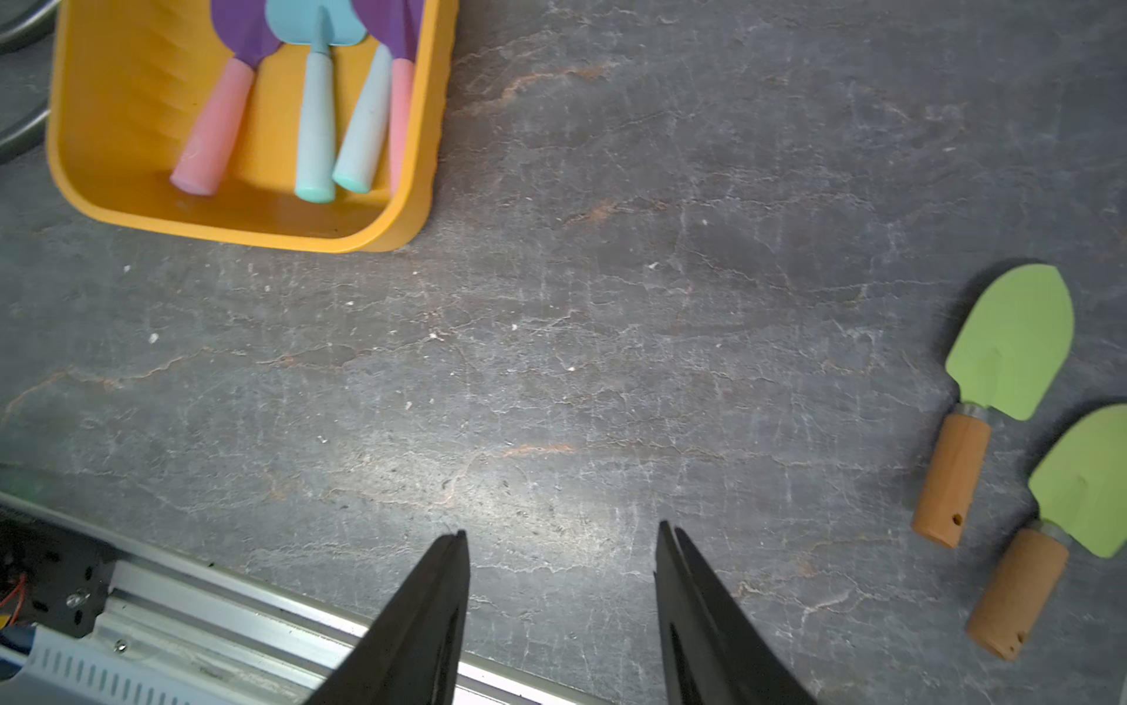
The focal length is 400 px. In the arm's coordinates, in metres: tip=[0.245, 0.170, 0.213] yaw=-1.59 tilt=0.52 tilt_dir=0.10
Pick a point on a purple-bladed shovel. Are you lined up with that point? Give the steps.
Purple-bladed shovel: pixel (244, 33)
Spot straight below the gripper: (576, 430)
Offset right in the image ≈ -0.260 m
Offset up in the image ≈ 0.286 m
Image right, in the arm's axes = (cos(yaw), sin(yaw)) = (cos(-1.59), sin(-1.59)) = (-0.019, -1.000)
Image up, in the arm's axes = (-sin(yaw), cos(yaw)) = (1.000, -0.019)
Move = offset right × image right + offset up × image up = -0.260 × (-0.019, -1.000) + 0.286 × (1.000, -0.019) = (0.291, 0.255) m
New position = tip + move = (0.245, 0.170) + (0.291, 0.255) = (0.536, 0.425) m
Distance to move = √(0.291² + 0.255²) = 0.387 m
Lined up (within 0.02 m)? 0.387 ≥ 0.02, so no
